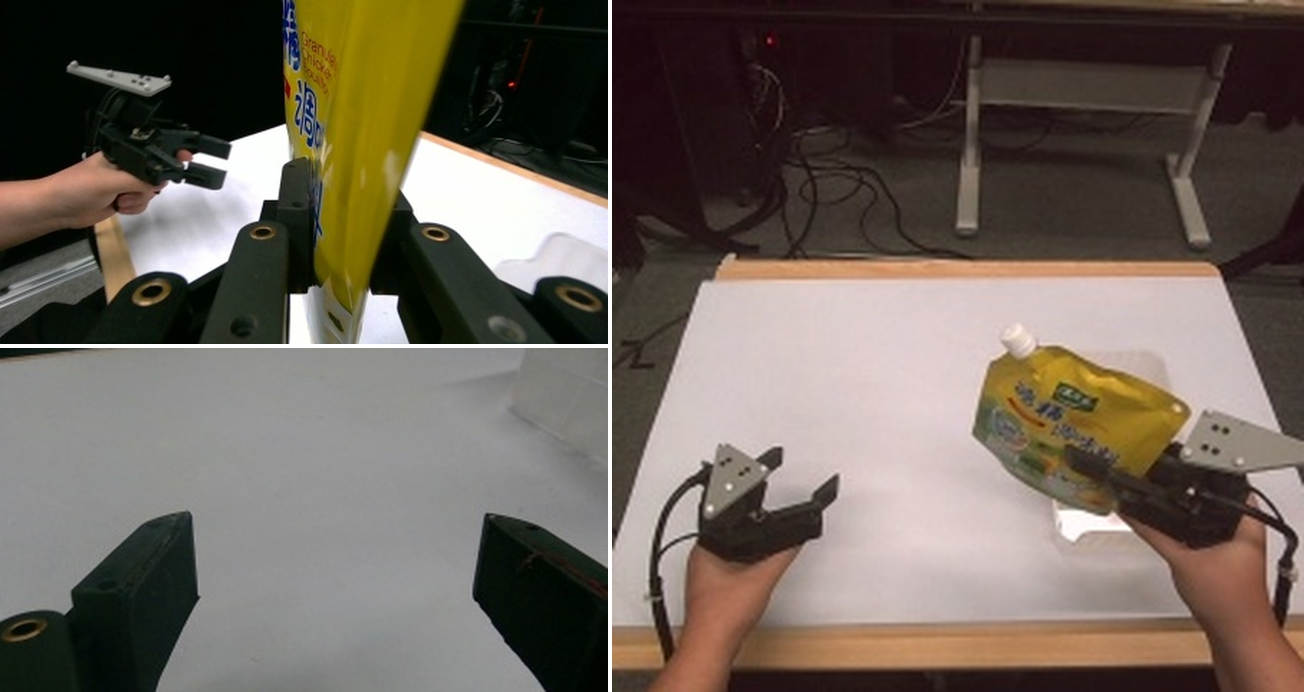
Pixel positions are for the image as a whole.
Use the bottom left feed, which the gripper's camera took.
distance camera point (245, 570)
Answer in mm. Just the number.
=> 204
Is point (584, 478) farther from the camera than point (162, 546), or is it the other way around?
=> point (584, 478)
Work out how far point (358, 613) is from the camera's viewpoint. Answer in mm. Just the number.
=> 191
Which is nearest the camera out of point (580, 624) and point (507, 384)?
=> point (580, 624)
Next, the distance between point (245, 570) and point (507, 384). Answer in mm. Just the number.
=> 321
